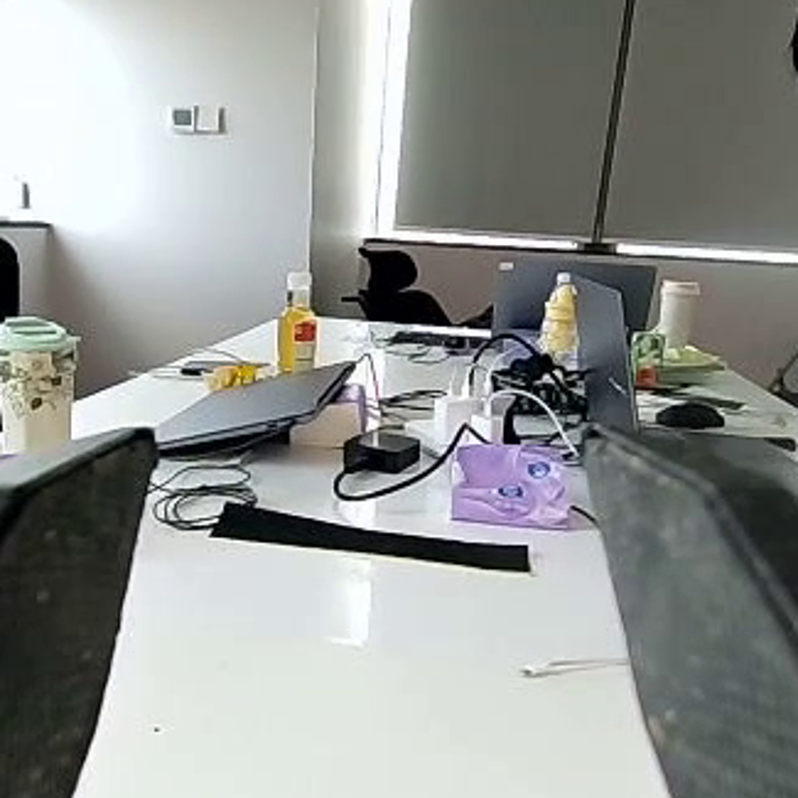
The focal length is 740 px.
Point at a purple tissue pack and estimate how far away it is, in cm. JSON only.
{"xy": [504, 484], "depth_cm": 74.6}
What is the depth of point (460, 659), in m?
0.51
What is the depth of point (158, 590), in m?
0.58
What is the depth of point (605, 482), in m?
0.10
